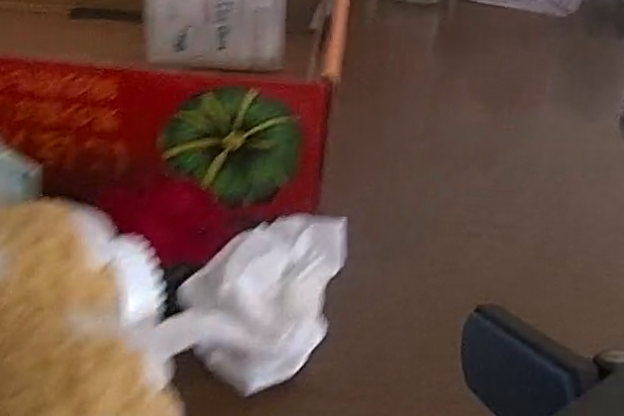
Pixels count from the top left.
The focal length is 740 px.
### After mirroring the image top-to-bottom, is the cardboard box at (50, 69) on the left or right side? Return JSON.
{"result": "left"}

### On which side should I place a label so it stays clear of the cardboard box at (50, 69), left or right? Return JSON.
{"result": "right"}

